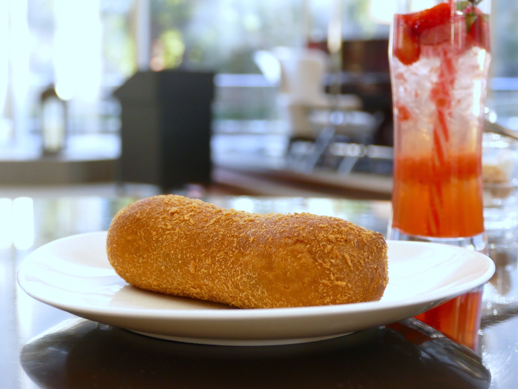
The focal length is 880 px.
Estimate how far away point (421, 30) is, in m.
0.59
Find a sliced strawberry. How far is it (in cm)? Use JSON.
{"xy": [429, 18], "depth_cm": 58.1}
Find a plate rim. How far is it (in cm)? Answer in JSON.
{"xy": [259, 311], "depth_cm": 36.9}
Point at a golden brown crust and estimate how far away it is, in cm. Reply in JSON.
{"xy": [245, 255], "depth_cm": 43.3}
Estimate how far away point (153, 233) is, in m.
0.47
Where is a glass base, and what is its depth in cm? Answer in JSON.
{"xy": [458, 241], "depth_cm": 58.6}
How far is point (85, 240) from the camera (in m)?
0.56
